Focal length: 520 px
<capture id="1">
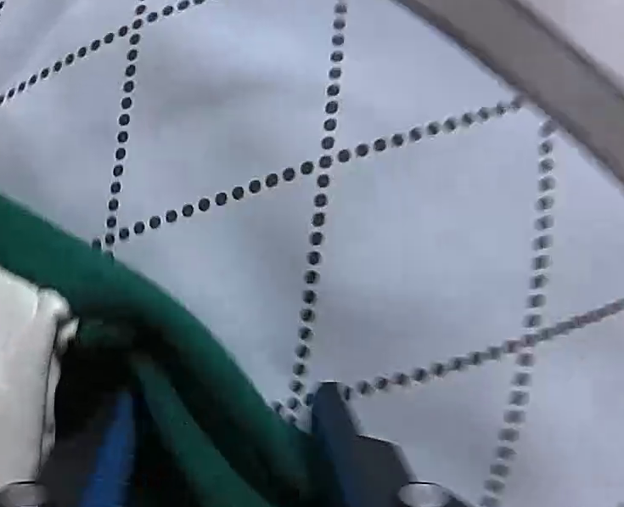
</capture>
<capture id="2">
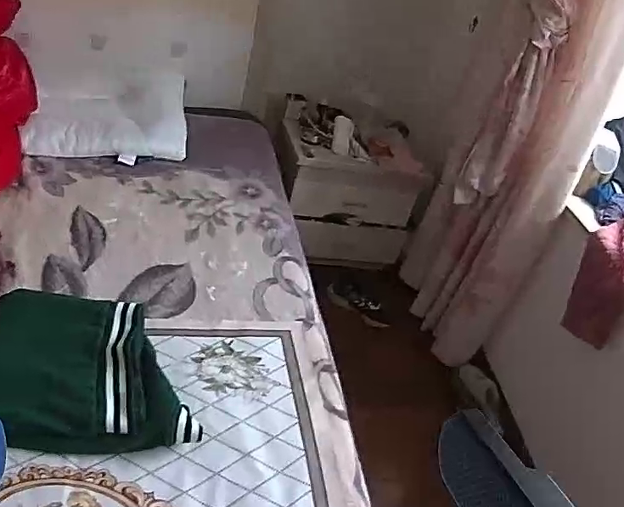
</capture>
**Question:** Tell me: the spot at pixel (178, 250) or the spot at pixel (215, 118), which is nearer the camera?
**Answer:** The spot at pixel (178, 250)

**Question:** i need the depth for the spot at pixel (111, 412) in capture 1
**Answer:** About 3.7 inches

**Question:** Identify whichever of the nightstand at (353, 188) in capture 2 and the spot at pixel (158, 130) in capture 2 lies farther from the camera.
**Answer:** The nightstand at (353, 188) in capture 2

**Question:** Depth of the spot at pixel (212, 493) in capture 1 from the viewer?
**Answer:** About 3.7 inches

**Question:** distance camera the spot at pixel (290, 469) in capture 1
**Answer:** About 3.8 inches

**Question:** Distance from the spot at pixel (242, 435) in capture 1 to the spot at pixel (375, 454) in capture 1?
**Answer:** About 1.0 inches

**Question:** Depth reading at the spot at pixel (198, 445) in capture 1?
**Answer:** About 3.7 inches

